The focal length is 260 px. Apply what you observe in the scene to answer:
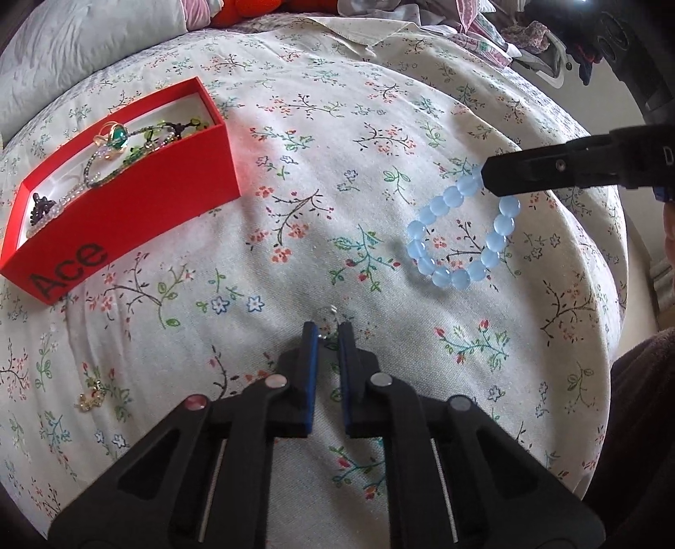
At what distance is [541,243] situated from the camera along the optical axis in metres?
0.143

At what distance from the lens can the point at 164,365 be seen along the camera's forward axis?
10.4 centimetres

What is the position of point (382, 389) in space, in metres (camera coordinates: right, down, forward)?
(0.017, 0.038, 0.073)

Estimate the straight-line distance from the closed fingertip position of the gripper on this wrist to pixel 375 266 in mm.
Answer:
45

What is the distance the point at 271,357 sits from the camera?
114 mm

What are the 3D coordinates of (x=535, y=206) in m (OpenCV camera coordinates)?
(0.164, -0.046, 0.151)

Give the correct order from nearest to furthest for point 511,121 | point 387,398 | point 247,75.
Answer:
point 387,398
point 511,121
point 247,75

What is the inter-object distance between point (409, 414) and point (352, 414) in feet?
0.057

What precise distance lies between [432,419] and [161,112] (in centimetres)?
23.1

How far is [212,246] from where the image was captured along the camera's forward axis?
5.42 inches

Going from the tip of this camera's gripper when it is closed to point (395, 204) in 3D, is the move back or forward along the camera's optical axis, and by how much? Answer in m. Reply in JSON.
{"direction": "forward", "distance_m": 0.035}

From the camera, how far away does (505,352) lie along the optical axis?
0.119 metres

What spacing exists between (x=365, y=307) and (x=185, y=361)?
0.094 metres

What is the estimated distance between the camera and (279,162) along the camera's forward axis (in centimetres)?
16.9

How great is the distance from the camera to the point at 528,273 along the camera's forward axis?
0.467 feet

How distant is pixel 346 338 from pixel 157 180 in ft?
0.396

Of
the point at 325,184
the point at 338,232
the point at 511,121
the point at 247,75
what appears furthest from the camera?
the point at 247,75

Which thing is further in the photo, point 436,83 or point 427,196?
point 436,83

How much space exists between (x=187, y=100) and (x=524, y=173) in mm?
209

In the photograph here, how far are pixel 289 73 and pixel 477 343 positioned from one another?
0.332 metres

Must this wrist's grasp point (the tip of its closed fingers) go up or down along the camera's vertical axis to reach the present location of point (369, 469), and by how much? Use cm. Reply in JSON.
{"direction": "down", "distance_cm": 5.1}

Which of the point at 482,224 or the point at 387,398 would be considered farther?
the point at 482,224

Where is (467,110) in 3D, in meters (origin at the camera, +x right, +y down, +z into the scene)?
(0.164, -0.180, 0.228)

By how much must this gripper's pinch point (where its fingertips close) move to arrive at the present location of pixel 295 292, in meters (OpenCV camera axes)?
(-0.015, -0.022, 0.000)

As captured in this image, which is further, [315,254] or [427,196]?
[427,196]

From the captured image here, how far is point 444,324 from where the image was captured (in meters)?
0.126

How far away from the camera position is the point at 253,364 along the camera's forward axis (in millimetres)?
111
